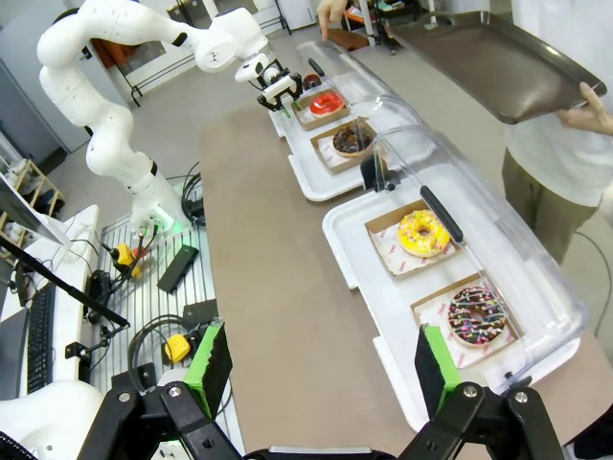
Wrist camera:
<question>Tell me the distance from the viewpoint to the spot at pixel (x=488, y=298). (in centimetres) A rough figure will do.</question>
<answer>47 cm</answer>
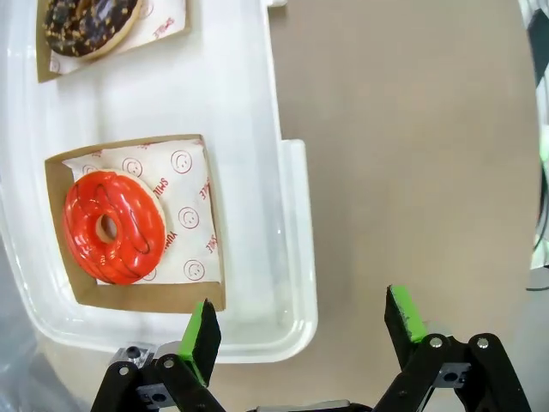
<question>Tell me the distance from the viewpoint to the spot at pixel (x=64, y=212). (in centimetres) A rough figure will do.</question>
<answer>21 cm</answer>
